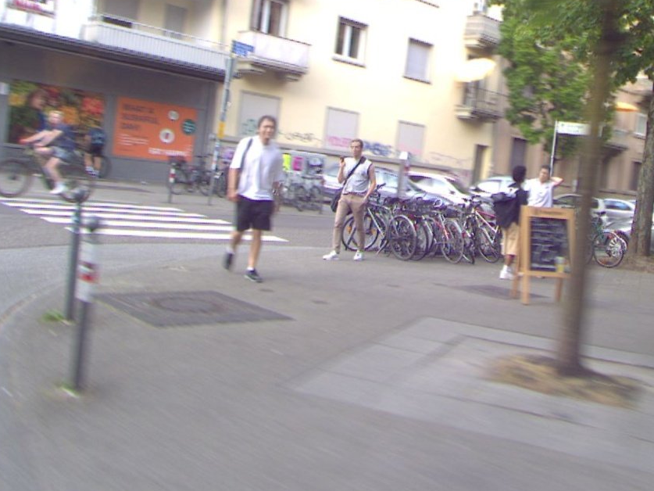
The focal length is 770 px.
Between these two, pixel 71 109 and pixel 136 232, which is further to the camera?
pixel 71 109

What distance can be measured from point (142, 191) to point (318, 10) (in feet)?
35.7

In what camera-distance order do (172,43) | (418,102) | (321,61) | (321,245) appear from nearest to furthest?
(321,245) < (172,43) < (321,61) < (418,102)

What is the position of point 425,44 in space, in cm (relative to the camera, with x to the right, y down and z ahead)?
(428, -837, 3261)

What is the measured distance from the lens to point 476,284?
10485mm

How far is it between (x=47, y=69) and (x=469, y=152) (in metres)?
19.5

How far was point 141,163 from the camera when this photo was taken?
24853 millimetres

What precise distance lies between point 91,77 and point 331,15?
9.76m

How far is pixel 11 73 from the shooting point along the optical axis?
72.0 ft

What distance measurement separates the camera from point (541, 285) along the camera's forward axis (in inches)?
435

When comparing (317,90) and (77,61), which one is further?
(317,90)

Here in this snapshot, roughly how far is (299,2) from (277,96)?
136 inches

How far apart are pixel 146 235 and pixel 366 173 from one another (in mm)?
3655

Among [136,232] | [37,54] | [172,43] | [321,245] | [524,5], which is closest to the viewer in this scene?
[524,5]

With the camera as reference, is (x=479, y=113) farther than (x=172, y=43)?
Yes

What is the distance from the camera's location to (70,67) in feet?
75.3

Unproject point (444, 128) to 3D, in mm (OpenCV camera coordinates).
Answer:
(5274, -5038, 34008)

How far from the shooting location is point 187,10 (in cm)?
2661

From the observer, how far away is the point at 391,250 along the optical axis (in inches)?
509

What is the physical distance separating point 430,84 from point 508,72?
348 centimetres

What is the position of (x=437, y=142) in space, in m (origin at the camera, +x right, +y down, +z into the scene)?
(4.93, -4.41, 33.83)

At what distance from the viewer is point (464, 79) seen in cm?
3287

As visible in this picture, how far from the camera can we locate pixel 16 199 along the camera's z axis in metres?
15.3
